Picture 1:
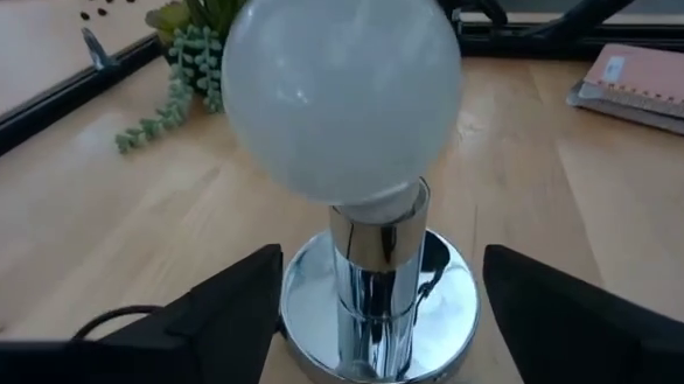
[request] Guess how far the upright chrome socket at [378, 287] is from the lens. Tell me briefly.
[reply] Roughly 151mm from the viewpoint.
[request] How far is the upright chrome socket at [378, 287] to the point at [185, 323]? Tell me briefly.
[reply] roughly 99mm
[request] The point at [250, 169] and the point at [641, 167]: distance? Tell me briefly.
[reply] Looks like 295mm.
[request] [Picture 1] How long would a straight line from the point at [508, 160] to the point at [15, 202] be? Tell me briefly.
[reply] ~378mm
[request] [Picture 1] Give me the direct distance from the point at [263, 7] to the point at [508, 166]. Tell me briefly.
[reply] My estimate is 243mm.
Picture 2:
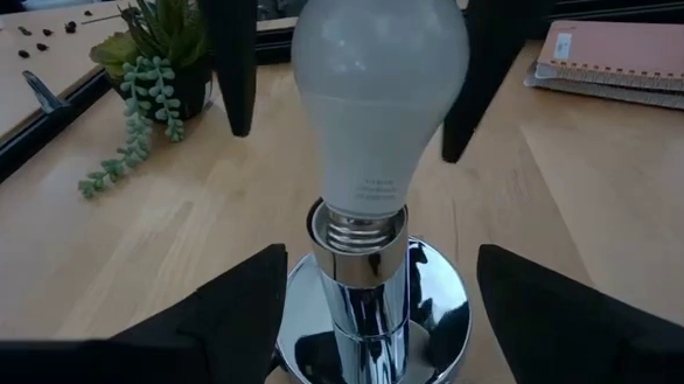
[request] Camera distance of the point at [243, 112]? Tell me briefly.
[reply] Looks like 131mm.
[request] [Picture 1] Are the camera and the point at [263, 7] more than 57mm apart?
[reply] Yep
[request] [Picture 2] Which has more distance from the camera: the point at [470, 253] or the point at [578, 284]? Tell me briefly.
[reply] The point at [470, 253] is more distant.
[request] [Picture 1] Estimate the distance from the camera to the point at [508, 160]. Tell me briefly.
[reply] 290mm from the camera.
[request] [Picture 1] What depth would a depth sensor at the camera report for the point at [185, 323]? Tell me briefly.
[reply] The depth is 63mm.
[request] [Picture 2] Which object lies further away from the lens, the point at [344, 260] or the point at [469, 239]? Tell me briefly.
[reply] The point at [469, 239] is further away.
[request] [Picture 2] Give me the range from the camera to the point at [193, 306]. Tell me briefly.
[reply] It's roughly 69mm from the lens.
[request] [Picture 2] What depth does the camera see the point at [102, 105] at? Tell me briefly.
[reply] Maybe 458mm.
